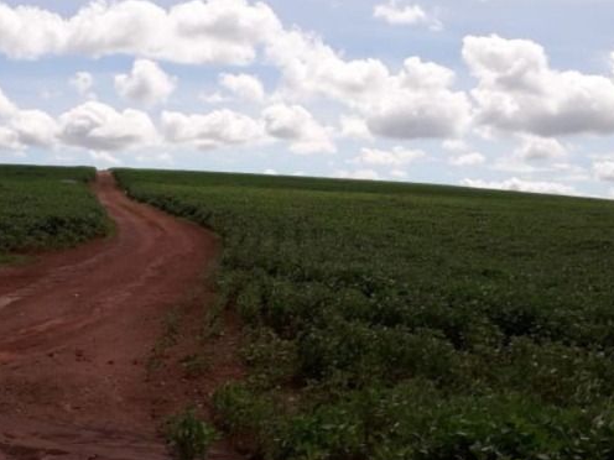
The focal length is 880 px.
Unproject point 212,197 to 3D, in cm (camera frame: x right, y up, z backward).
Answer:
(-519, 179, -4779)

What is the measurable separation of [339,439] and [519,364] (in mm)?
3989

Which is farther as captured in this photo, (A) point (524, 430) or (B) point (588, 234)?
(B) point (588, 234)

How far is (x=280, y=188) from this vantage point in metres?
72.2

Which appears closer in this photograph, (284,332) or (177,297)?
(284,332)

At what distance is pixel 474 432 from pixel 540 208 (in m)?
52.8

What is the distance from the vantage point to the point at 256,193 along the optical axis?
5674 centimetres

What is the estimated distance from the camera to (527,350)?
11965 millimetres

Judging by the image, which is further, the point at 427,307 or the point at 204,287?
the point at 204,287

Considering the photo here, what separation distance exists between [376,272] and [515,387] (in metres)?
7.62

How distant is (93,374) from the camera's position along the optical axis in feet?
37.2

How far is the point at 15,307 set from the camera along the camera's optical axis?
15.7 m

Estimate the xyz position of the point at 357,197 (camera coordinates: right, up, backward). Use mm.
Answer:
(3383, 2227, -60086)

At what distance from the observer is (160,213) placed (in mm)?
42555

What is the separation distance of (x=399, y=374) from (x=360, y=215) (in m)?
30.1

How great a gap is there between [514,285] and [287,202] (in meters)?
30.8

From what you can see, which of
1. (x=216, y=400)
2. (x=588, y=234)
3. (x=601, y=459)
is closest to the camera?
(x=601, y=459)

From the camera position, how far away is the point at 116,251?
25376mm

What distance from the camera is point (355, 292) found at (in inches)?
593

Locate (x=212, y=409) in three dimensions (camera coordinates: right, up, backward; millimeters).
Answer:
(-1074, -2041, -9876)

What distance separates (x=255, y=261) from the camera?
65.4 feet

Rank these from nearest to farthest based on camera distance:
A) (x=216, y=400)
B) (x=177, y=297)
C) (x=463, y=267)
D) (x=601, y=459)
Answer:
(x=601, y=459)
(x=216, y=400)
(x=177, y=297)
(x=463, y=267)

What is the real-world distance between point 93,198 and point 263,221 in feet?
53.7
